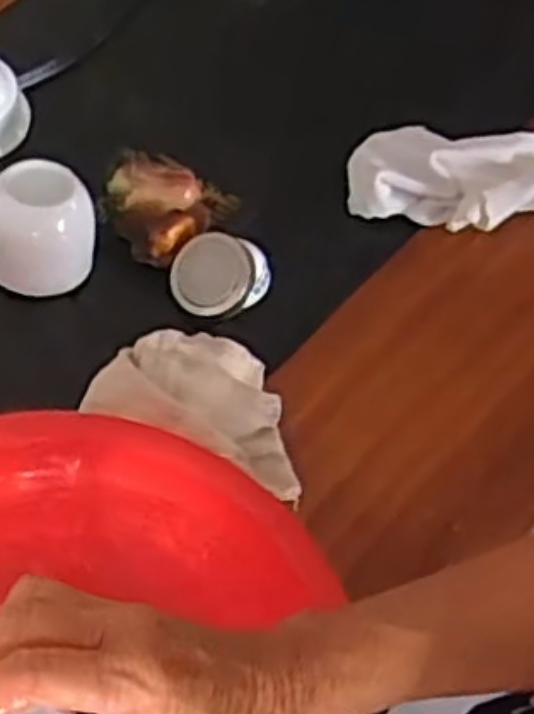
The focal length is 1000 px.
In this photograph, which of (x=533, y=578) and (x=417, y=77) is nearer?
(x=533, y=578)

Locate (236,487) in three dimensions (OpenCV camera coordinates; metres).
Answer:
(-0.016, 0.069, 0.524)

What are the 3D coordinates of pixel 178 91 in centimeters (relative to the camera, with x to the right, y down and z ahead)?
(-7.8, -22.6, 89.1)

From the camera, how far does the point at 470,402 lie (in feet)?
2.203

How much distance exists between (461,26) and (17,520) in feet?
2.114

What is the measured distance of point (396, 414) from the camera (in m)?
0.660

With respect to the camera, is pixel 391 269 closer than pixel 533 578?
No

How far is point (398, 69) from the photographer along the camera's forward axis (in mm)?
957

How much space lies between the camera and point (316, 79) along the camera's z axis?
3.063 feet

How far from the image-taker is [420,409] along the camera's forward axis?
2.182 feet

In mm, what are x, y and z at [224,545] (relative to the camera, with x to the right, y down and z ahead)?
(-22, 99, 520)

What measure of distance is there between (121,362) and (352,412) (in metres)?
0.152

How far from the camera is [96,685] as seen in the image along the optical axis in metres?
0.326

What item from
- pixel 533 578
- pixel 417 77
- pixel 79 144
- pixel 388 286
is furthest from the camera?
pixel 417 77

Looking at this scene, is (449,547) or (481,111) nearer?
(449,547)

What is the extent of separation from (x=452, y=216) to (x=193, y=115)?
273 millimetres

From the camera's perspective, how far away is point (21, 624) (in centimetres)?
34.5

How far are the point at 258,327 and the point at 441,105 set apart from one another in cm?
38.7

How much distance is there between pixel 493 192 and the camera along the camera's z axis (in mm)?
719

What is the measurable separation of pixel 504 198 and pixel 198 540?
341 millimetres

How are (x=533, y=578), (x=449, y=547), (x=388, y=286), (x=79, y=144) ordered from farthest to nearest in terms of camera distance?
(x=79, y=144)
(x=388, y=286)
(x=449, y=547)
(x=533, y=578)

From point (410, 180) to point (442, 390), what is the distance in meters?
0.154

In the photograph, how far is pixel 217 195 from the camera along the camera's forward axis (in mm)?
742
